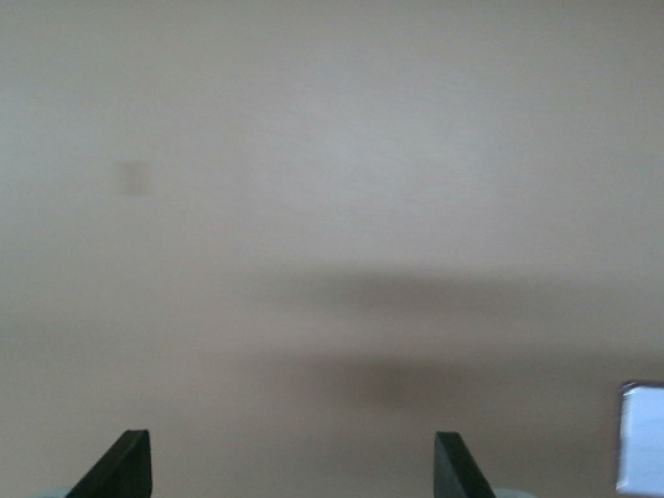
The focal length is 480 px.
the point at (626,312)-the point at (113,440) closer to camera: The point at (626,312)
the point at (377,120) depth (from camera): 37.5 centimetres
the point at (25,475) z-depth: 44.9 centimetres
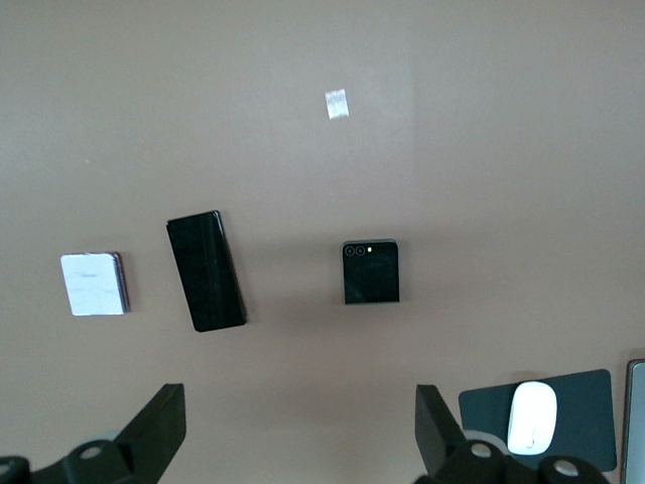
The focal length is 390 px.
the point at (617,157) depth (from camera): 47.1 centimetres
the point at (192,289) z-depth: 52.4 centimetres
